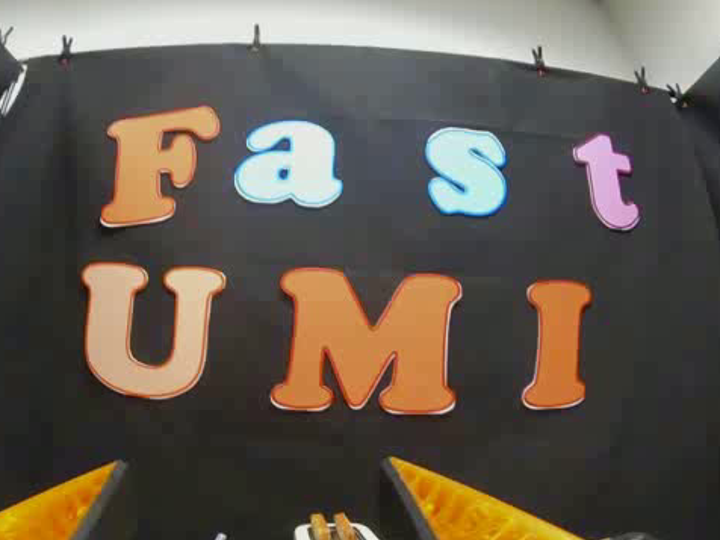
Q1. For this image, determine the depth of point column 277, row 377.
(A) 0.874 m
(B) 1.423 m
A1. A

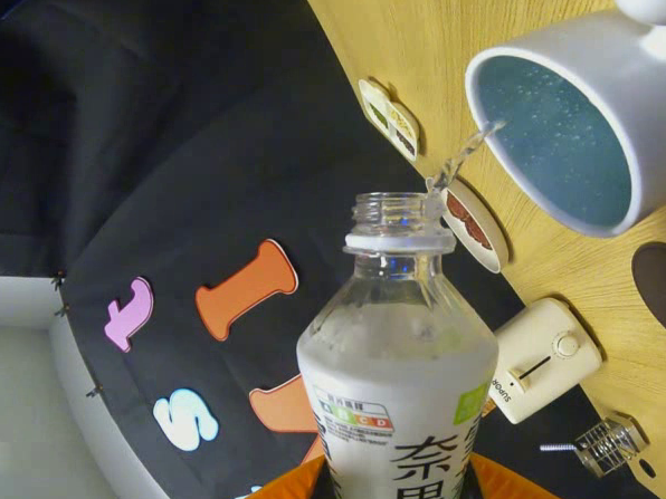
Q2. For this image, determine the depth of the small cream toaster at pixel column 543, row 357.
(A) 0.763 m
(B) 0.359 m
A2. B

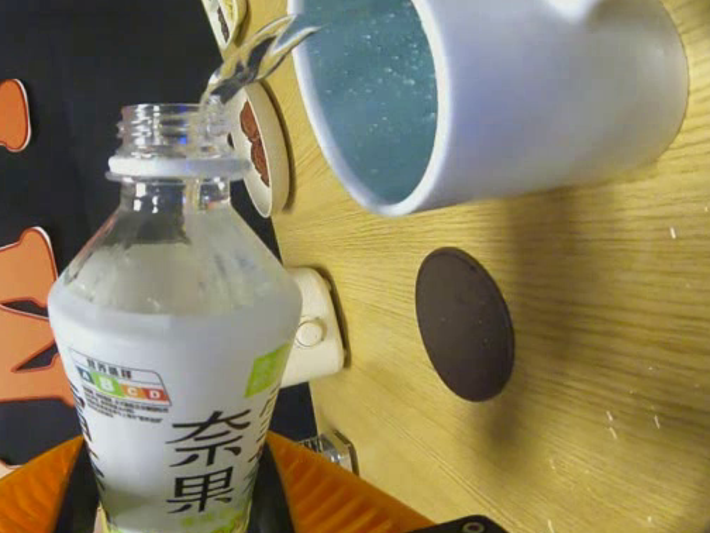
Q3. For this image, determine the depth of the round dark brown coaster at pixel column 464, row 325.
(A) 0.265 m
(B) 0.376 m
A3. A

